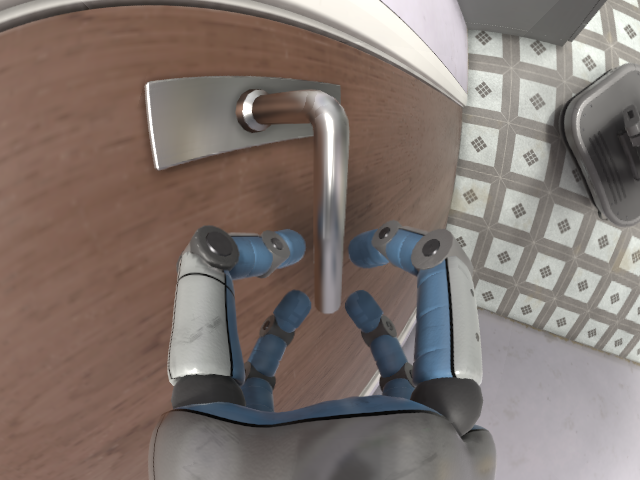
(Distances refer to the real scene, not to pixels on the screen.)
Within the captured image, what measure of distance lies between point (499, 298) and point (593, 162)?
0.788 m

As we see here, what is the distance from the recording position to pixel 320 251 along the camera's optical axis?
0.122m

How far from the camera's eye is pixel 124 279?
9.6 centimetres

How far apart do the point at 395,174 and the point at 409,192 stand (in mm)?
94

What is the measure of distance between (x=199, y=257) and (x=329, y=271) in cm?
7.8

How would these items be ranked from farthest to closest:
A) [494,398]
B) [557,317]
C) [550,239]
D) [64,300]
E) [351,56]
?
[557,317], [550,239], [494,398], [351,56], [64,300]

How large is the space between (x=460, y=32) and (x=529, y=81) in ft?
1.193

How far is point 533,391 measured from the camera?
623 mm

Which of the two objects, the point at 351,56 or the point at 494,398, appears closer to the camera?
the point at 351,56

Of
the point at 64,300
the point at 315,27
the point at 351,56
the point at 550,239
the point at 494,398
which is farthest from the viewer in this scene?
the point at 550,239

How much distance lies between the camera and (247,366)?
0.105m

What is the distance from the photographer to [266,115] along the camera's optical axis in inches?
4.41

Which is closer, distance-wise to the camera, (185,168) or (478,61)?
(185,168)

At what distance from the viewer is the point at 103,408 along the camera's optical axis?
0.286 feet

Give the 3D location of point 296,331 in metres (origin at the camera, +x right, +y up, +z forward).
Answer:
(-0.023, -0.091, 0.241)

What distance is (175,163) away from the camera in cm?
10.0

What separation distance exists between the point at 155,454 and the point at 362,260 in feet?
0.315

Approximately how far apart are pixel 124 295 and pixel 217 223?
66mm

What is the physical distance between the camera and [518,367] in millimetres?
742

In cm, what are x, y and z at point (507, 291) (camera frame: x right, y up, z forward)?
(89.6, -24.6, 96.3)

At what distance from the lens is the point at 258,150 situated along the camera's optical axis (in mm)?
143

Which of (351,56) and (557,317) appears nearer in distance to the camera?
(351,56)

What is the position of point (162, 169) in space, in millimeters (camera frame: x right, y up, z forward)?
(-71, 32, 96)
